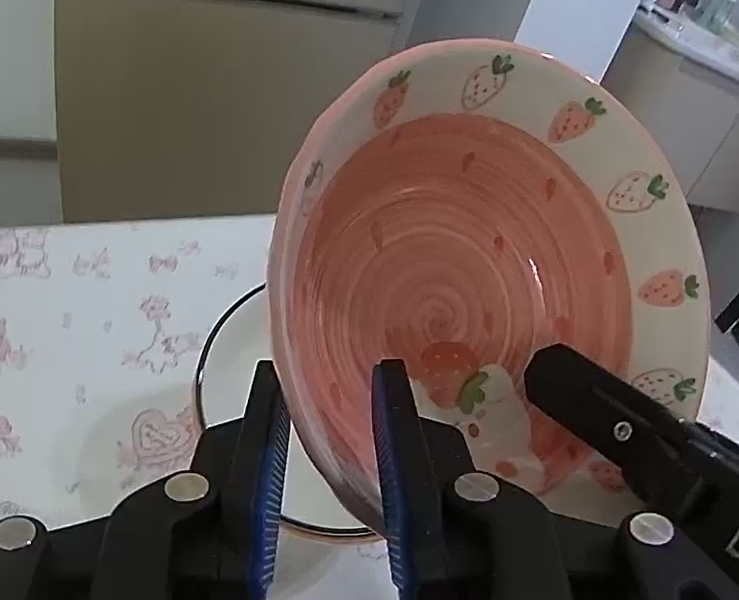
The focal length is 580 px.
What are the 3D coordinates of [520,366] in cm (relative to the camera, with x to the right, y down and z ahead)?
(4.4, 2.0, 16.4)

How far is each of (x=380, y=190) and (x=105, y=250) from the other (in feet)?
0.845

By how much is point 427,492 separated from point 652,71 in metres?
1.229

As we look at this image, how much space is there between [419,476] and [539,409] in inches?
3.06

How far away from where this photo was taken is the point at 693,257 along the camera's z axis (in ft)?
0.442

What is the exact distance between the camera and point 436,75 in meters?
0.122

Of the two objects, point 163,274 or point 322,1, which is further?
point 322,1

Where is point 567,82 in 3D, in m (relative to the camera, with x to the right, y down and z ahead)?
(0.050, -0.052, 0.129)

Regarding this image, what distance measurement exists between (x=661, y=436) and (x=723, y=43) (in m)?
1.720

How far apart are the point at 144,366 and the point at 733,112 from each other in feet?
4.665

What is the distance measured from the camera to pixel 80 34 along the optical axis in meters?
0.685

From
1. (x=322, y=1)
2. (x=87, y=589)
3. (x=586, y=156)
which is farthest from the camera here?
(x=322, y=1)

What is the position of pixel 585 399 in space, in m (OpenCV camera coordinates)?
(0.053, 0.025, 0.133)

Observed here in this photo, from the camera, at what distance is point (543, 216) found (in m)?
0.157

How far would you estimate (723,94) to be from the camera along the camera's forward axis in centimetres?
110.1

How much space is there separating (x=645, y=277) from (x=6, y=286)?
329 millimetres

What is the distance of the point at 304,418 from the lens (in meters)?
0.097

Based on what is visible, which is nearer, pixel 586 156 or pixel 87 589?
pixel 87 589

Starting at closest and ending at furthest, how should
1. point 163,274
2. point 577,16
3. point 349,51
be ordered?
point 163,274
point 349,51
point 577,16

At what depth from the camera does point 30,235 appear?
32.5cm

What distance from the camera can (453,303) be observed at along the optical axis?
16.3 centimetres

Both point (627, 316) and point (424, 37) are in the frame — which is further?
point (424, 37)

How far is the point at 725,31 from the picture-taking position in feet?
4.514
